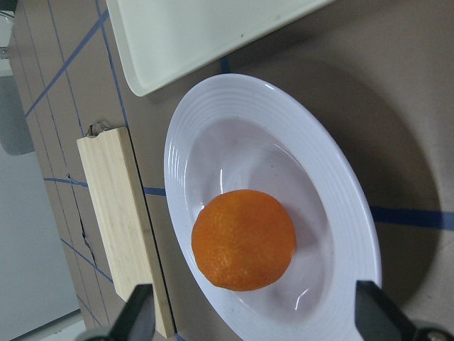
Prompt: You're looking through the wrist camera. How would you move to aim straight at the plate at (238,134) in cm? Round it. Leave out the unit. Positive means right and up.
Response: 0, 7

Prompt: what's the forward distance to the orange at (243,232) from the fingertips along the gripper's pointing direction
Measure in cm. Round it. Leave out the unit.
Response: 5

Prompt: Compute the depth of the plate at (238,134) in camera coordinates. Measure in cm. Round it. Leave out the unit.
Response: 25

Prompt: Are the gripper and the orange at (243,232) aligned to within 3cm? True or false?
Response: true

